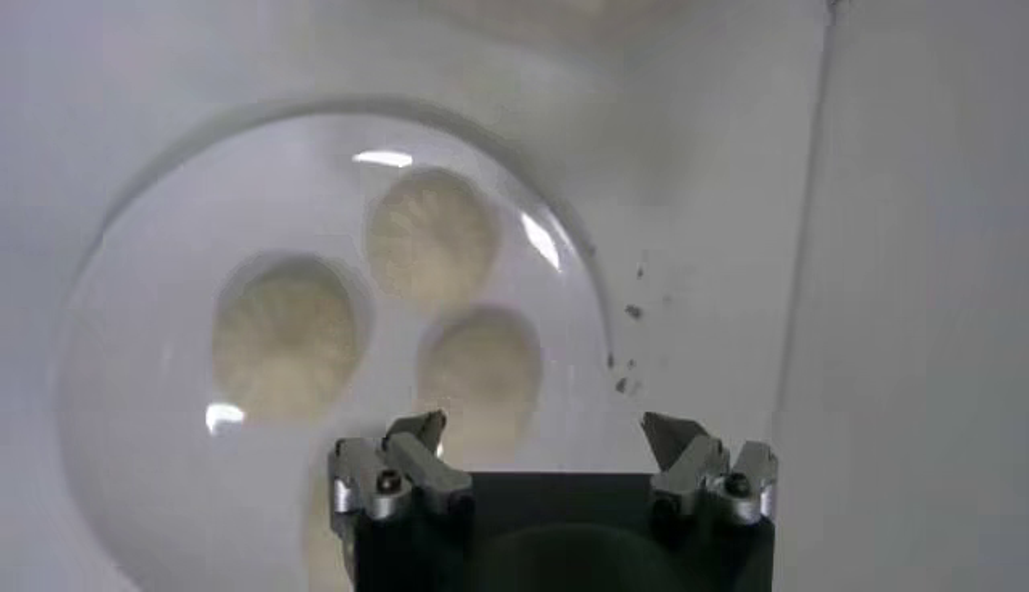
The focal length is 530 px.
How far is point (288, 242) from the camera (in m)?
0.31
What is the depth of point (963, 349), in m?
0.40
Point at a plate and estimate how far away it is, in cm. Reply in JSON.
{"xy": [177, 209], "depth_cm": 28.4}
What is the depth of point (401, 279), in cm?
33.2
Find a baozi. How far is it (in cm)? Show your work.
Pixel: (431, 237)
Endpoints: (402, 300), (460, 178)
Size in pixels = √((460 − 402)² + (300 − 178)²) = 135 px
Real size ≈ 8.5 cm
Distance = focal length × real size / size in pixels = 530 × 8.5 / 135 = 33.4 cm
